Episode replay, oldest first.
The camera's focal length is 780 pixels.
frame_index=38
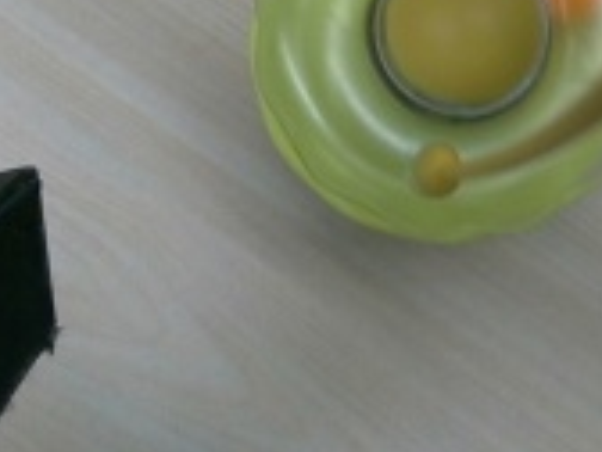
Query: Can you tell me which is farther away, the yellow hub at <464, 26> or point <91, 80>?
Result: point <91, 80>
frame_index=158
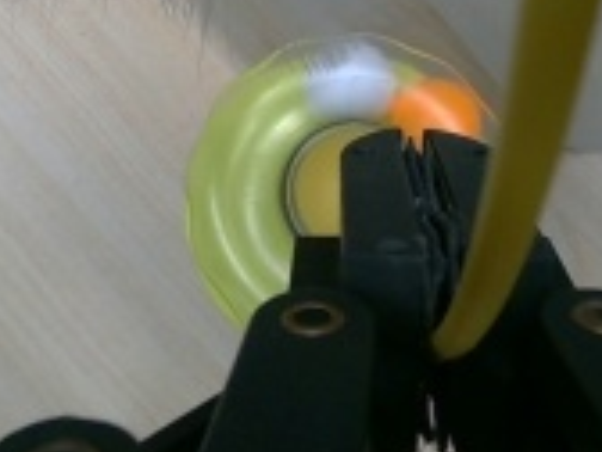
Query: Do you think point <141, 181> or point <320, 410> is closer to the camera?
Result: point <320, 410>
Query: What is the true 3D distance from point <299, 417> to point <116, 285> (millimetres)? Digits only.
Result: 278
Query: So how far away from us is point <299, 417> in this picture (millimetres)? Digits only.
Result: 63
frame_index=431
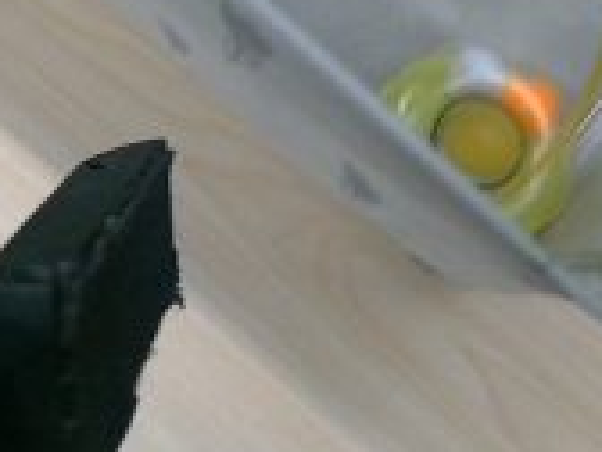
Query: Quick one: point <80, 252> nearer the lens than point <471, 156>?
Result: yep
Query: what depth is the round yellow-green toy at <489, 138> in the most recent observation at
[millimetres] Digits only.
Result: 313
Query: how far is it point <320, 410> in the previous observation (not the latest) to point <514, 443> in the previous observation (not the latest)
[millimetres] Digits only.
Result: 29
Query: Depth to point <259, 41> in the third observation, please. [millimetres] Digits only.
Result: 191
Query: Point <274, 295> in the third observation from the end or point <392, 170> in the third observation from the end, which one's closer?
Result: point <392, 170> in the third observation from the end
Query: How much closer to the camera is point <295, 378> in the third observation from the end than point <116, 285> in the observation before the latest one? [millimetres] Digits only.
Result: 113
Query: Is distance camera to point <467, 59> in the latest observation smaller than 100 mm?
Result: nope
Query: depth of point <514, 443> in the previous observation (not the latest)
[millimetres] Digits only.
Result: 82
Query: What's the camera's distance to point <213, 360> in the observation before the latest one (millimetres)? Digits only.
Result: 334
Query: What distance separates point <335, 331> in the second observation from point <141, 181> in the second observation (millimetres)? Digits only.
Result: 263
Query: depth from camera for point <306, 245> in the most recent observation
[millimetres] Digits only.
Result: 367
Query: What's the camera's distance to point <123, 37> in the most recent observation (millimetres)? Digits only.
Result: 376
